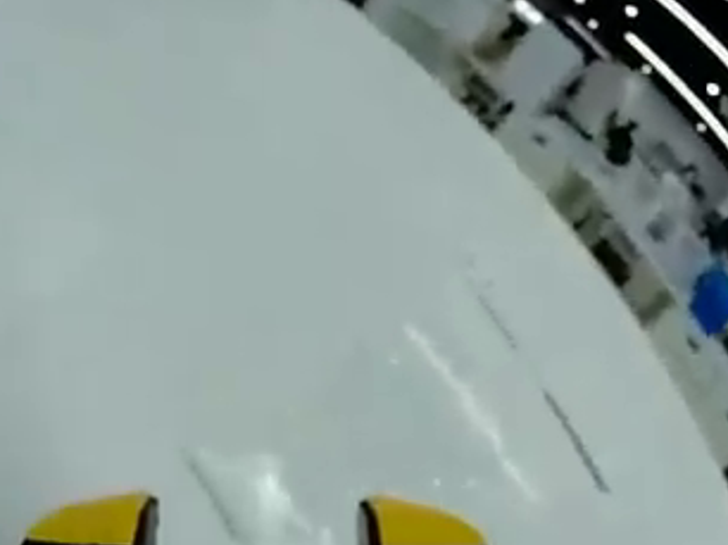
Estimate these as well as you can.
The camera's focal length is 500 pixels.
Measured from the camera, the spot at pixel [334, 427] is 30 centimetres away.
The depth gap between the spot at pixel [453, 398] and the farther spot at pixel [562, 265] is 41 centimetres.
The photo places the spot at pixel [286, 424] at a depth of 28 centimetres.
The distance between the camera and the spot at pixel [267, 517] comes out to 23 centimetres.
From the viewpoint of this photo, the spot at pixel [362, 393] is 33 centimetres away.
